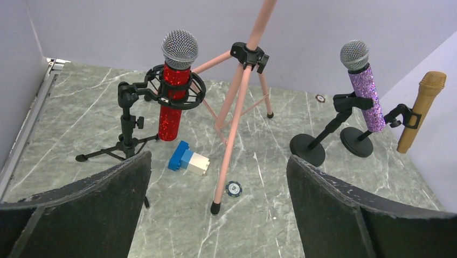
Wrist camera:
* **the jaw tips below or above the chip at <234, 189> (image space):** Above.
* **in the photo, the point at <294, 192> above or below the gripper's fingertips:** Below.
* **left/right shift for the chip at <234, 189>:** Right by 0.7 in.
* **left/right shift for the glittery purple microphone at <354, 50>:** Right by 9.5 in.
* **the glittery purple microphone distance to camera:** 17.1 in.
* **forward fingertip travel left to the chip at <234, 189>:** 6.1 in.
